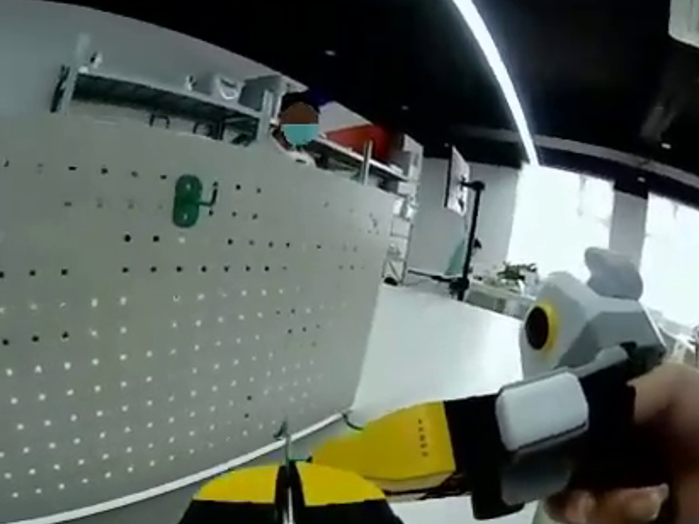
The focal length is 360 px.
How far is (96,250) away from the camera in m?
0.221

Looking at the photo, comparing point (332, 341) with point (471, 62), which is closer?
point (332, 341)

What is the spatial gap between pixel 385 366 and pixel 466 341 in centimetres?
49.0

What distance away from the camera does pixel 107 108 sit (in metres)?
1.995

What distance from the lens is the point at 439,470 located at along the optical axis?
0.098 meters

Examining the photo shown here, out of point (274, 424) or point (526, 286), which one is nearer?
point (274, 424)

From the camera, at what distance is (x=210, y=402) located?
1.109ft

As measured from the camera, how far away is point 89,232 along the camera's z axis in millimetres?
214

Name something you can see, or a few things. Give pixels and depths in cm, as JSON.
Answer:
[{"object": "white pegboard", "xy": [80, 329], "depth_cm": 21.7}, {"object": "table", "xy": [453, 334], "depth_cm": 124.7}]

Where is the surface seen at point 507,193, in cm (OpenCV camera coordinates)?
(245.8, -107.2, 510.1)

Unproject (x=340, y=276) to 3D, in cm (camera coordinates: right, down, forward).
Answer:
(-1.1, 1.9, 47.9)

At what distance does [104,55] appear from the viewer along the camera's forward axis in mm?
1862

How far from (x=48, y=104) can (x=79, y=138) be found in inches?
98.14

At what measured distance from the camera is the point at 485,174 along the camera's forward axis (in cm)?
528.7

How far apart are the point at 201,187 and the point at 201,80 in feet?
8.751

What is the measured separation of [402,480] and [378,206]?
447 millimetres

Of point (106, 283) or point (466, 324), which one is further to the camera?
point (466, 324)

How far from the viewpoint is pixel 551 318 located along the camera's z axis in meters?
0.164
